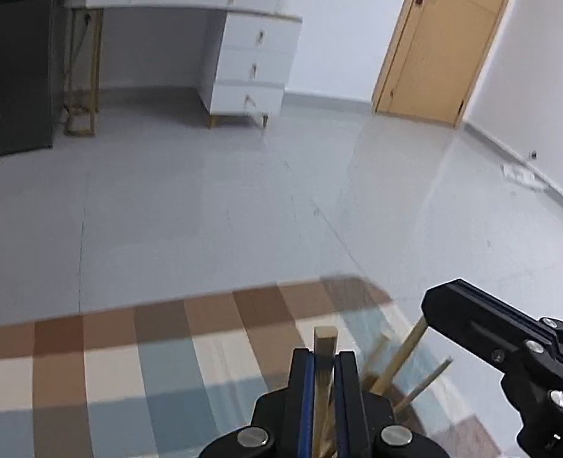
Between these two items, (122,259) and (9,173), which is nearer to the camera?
(122,259)

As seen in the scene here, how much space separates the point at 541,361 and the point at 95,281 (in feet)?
3.238

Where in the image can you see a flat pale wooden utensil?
(324,343)

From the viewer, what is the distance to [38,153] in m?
1.338

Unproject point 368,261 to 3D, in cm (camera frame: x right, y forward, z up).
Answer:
(27.4, 118.1, -10.1)

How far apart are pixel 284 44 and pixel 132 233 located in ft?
3.479

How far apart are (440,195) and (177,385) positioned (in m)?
1.623

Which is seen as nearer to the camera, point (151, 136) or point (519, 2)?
point (151, 136)

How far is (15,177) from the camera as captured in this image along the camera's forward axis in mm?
1186

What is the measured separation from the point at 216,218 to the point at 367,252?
1.625ft

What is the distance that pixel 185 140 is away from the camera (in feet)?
5.280

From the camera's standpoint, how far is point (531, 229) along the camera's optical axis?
166.9cm

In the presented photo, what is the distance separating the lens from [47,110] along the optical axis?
1296 millimetres

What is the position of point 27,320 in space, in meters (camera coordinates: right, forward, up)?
(-0.620, 0.754, -0.197)

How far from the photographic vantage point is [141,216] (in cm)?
114.3

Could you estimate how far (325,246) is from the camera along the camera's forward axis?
3.932 feet

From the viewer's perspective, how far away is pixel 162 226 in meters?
1.125

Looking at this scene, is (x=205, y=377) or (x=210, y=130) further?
(x=210, y=130)
